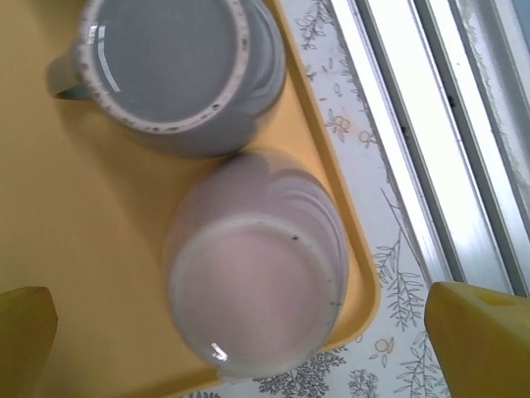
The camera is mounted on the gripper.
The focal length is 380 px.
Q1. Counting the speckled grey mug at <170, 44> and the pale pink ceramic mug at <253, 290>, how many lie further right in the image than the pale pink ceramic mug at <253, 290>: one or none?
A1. none

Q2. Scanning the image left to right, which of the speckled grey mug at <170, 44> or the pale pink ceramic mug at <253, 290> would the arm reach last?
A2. the pale pink ceramic mug

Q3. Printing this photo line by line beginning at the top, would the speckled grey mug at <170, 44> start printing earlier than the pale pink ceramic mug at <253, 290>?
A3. yes

